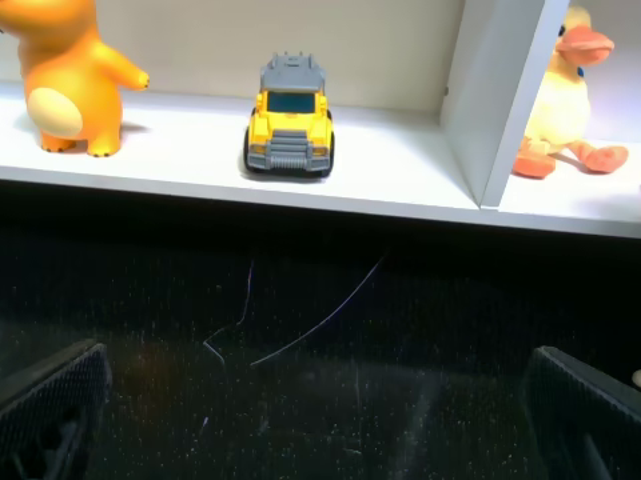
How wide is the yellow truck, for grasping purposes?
Something like 5.3 centimetres.
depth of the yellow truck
Somewhere near 28.9 centimetres.
